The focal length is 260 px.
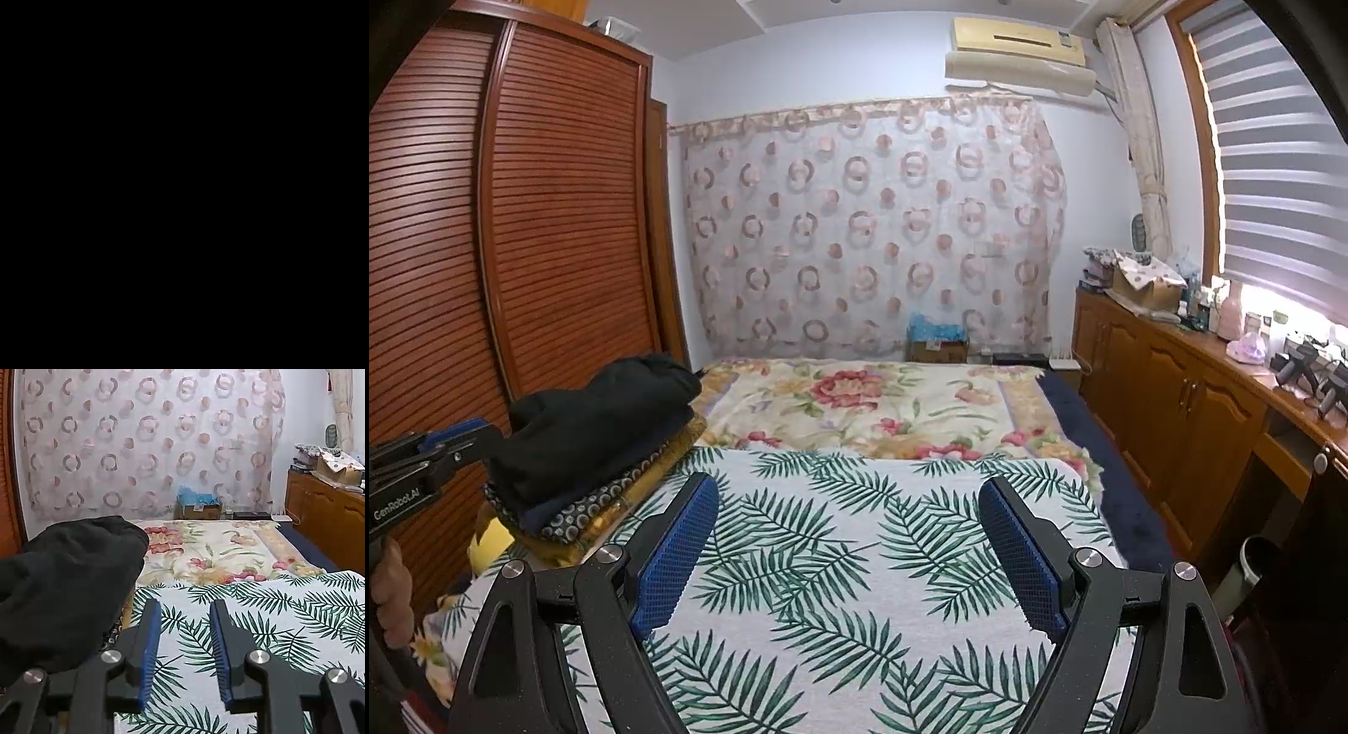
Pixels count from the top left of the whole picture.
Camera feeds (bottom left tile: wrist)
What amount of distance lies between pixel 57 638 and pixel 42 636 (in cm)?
1.6

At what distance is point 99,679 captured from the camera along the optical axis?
6.7 cm

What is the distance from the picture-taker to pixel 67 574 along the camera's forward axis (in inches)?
11.80

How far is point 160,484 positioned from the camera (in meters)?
2.126

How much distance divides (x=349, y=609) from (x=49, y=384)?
7.736 feet

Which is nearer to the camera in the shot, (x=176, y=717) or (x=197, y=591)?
(x=176, y=717)

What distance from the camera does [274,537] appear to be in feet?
4.560

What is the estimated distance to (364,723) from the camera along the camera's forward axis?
1.84 inches

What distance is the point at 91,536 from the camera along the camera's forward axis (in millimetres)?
369

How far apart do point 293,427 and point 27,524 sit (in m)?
2.615

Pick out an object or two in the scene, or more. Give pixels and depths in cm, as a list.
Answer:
- palm-leaf sheet [295,631]: 37.7 cm

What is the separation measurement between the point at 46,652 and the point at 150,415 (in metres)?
2.039

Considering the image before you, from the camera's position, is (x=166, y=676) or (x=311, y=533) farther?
(x=311, y=533)

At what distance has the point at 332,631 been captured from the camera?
0.365 m

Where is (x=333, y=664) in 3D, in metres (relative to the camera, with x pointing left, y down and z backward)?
(-0.217, 0.166, -0.305)

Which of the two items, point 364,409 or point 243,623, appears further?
point 364,409

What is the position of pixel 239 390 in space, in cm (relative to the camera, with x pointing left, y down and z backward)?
(-47.9, -134.5, -184.8)

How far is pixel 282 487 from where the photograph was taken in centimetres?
229.3
